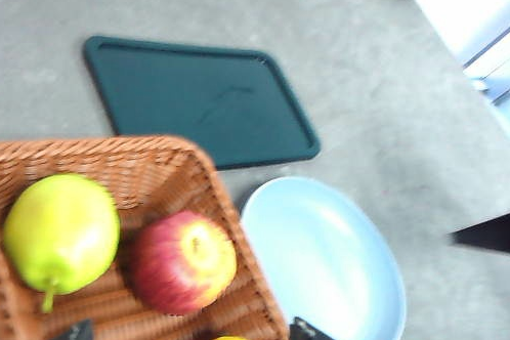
Q1. If someone pokes the right side of the green pear-like fruit near (59, 232) from the camera's perspective, does it slide closer or farther with respect to the red-yellow apple?
A1. Farther

Q2. Using clock directions with 12 straight ahead, is the green pear-like fruit near (59, 232) nearer 3 o'clock or 9 o'clock for someone in front of the camera facing it?
A2. 3 o'clock

